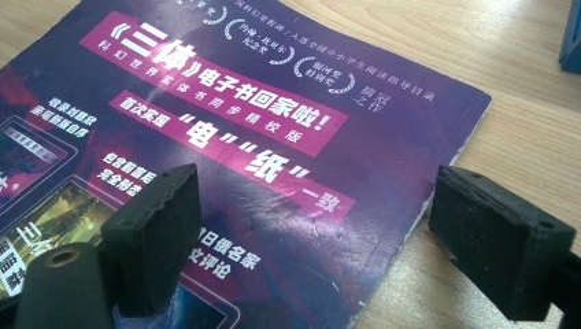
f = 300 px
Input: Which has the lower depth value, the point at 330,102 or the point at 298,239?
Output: point at 298,239
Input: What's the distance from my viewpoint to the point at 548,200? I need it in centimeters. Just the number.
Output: 10.2
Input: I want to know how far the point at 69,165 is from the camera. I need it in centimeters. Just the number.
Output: 11.8
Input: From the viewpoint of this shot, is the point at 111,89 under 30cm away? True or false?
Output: True
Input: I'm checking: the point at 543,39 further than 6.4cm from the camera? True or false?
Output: True
